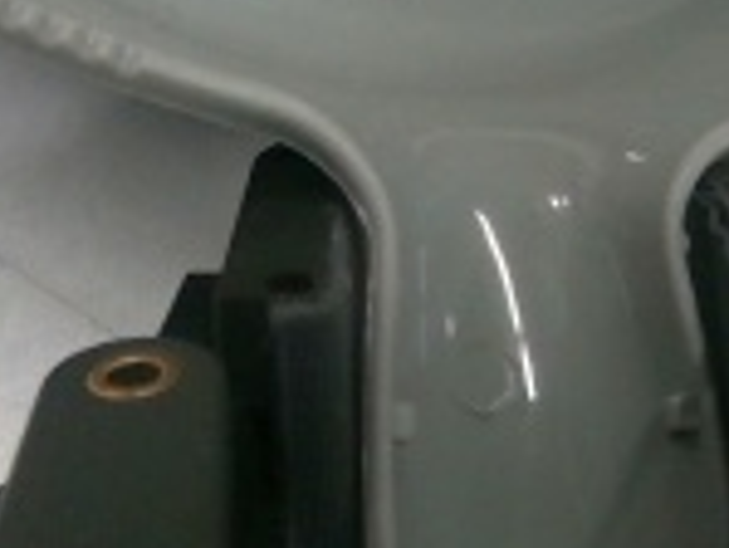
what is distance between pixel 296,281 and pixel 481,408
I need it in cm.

1.9 centimetres

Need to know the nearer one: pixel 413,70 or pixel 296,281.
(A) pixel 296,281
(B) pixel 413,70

A

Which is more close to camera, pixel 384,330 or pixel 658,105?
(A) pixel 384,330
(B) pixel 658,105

A

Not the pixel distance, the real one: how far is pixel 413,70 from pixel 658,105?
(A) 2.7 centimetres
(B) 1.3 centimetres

A

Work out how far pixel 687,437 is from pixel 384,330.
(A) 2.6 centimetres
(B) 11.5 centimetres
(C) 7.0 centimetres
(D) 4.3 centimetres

A

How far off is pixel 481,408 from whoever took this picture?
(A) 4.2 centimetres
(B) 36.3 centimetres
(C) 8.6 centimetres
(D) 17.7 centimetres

C

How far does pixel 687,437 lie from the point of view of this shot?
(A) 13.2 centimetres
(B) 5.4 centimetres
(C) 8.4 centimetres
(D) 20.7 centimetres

C

